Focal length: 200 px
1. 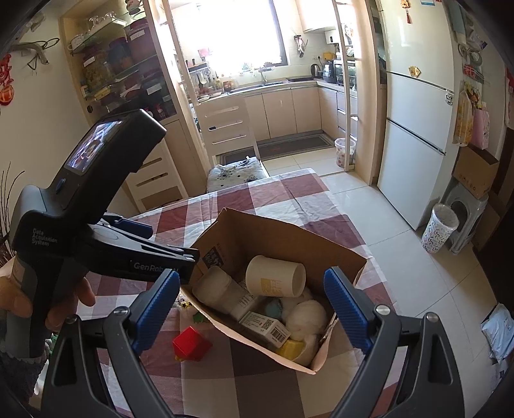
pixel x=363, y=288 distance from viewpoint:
324 millimetres.
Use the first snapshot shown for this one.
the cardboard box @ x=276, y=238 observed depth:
296 millimetres.
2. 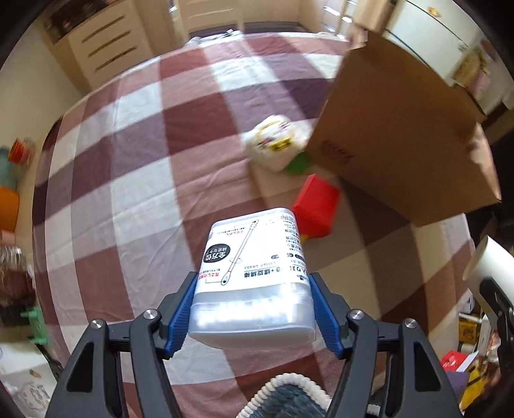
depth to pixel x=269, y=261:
98 millimetres.
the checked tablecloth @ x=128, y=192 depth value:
238 millimetres.
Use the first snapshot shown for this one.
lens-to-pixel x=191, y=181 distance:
1312 millimetres.
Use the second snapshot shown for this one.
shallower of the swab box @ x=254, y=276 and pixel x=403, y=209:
The swab box @ x=254, y=276.
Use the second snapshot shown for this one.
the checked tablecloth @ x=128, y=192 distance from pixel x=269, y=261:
239 millimetres.
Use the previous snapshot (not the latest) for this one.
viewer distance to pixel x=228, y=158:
2244 millimetres.
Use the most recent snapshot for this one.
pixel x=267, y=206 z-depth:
237 millimetres.
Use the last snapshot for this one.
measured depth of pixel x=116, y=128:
263 millimetres.
